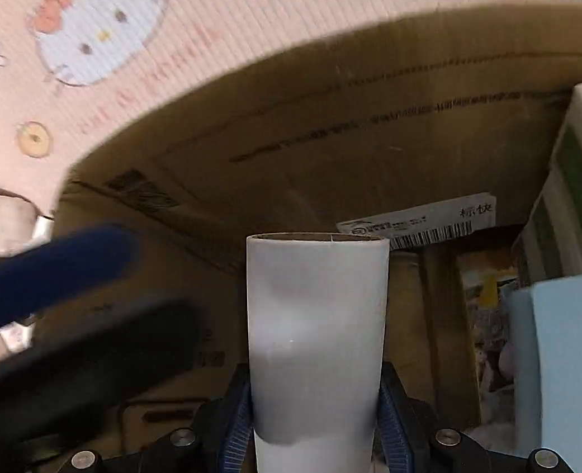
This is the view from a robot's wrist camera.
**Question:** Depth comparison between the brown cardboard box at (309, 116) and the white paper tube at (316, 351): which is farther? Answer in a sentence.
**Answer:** For the brown cardboard box at (309, 116) versus the white paper tube at (316, 351), the deeper object is the brown cardboard box.

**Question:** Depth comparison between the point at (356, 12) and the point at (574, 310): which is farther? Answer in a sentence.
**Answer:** For the point at (356, 12) versus the point at (574, 310), the deeper object is the point at (356, 12).

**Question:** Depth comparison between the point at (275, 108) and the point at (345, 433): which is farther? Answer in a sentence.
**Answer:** For the point at (275, 108) versus the point at (345, 433), the deeper object is the point at (275, 108).

